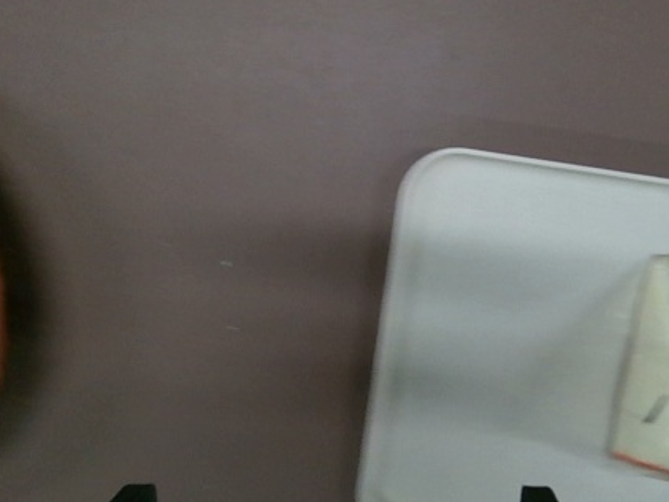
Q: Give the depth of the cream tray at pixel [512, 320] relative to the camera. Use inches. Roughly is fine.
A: From the lens, the cream tray at pixel [512, 320] is about 15 in away.
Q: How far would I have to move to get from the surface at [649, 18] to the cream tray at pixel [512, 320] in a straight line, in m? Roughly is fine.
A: The surface at [649, 18] and the cream tray at pixel [512, 320] are 0.20 m apart.
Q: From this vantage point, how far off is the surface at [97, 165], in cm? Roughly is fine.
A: Looking through the camera, the surface at [97, 165] is about 39 cm away.
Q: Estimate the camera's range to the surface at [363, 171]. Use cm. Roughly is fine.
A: Relative to the camera, the surface at [363, 171] sits at a depth of 38 cm.
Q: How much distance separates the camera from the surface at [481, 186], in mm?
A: The range from the camera to the surface at [481, 186] is 374 mm.
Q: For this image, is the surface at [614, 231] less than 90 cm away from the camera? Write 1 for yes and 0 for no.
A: 1
